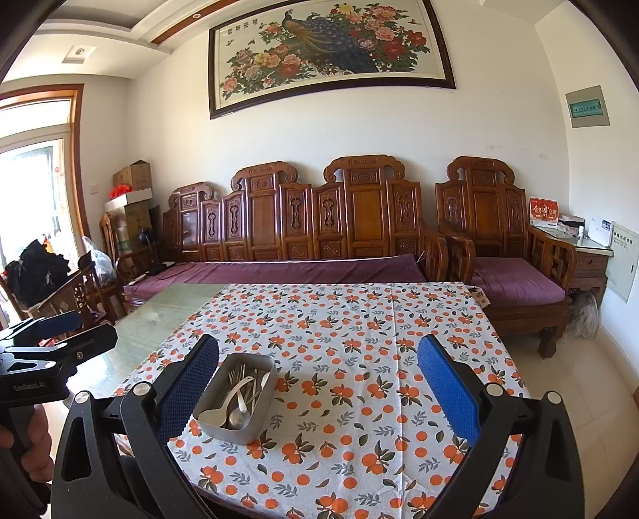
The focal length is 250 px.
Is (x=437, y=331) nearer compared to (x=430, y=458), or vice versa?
(x=430, y=458)

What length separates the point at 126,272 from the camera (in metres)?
1.522

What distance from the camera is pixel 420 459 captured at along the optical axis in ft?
0.943

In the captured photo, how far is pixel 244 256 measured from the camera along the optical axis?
5.740 ft

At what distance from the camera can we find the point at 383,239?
1499 millimetres

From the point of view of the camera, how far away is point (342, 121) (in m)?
1.411

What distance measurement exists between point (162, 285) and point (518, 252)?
2.392 metres

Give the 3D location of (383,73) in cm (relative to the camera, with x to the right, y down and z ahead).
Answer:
(42.8, -129.2, 119.7)

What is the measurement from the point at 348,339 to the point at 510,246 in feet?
4.567

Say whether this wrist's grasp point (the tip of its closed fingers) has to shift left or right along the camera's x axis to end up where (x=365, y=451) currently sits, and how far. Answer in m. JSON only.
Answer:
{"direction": "right", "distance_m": 0.079}

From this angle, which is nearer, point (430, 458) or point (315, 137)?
point (430, 458)

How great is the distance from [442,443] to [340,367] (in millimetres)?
294

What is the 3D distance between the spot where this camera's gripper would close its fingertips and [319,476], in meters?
0.333

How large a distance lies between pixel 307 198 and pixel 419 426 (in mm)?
1463

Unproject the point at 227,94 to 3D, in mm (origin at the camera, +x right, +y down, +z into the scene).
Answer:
(-697, -1346, 1452)

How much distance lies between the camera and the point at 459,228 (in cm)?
136.4

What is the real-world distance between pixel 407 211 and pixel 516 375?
121.7 centimetres

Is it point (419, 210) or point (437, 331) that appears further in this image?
point (419, 210)

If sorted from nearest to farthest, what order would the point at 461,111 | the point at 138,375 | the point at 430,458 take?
1. the point at 430,458
2. the point at 138,375
3. the point at 461,111

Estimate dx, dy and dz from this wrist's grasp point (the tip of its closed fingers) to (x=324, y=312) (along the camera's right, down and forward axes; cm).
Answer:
(2.0, 10.0, 64.5)

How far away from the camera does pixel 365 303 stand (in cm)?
80.3

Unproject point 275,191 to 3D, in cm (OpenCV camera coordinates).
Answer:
(-29.6, -53.7, 162.2)

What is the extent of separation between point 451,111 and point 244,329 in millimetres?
1722

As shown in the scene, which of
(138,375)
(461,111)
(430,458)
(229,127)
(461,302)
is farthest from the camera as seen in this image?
(229,127)

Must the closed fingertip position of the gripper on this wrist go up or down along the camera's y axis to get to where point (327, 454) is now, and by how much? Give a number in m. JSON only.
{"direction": "down", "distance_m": 0.276}

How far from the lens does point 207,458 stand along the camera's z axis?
12.26 inches

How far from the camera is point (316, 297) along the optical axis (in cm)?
87.0
